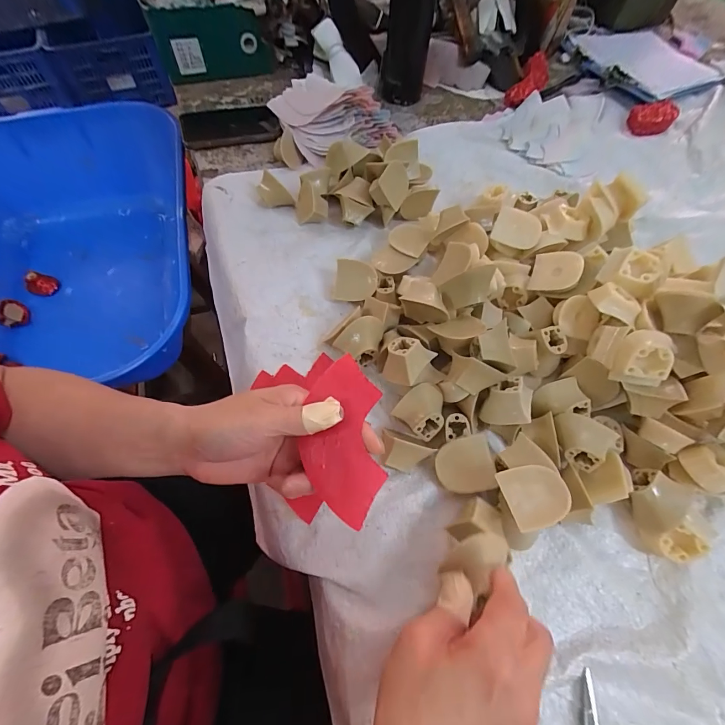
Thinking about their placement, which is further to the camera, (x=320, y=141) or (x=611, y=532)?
(x=320, y=141)

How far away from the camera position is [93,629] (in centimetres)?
19.6

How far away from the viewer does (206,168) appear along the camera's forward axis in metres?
0.511

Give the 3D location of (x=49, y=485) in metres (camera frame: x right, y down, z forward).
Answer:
(-0.189, 0.074, 0.219)

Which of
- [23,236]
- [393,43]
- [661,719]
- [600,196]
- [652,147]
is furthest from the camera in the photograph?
[23,236]

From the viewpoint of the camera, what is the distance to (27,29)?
4.502 feet

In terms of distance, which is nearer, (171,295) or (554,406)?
(554,406)

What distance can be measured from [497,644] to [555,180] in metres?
0.557

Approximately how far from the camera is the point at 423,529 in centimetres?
29.7

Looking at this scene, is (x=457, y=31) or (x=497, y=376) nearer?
(x=497, y=376)

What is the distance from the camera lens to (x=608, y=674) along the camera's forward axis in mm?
259

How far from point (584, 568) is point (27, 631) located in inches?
14.20

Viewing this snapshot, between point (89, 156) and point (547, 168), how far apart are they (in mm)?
869

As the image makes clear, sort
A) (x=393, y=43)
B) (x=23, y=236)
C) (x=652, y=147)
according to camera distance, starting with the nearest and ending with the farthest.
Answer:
(x=652, y=147)
(x=393, y=43)
(x=23, y=236)

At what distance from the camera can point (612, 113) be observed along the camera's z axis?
607mm

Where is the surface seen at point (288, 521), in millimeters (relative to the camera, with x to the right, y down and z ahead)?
(-63, 135, 307)

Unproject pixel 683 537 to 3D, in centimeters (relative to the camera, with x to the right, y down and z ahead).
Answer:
(25.3, 13.8, 28.7)

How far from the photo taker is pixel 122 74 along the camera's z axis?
142.9cm

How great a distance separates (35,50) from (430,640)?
2.165 m

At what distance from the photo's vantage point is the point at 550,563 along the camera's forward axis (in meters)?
0.293

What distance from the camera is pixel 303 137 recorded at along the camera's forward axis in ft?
1.700

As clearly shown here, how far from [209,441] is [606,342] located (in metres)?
0.326

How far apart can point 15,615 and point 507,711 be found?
0.796ft
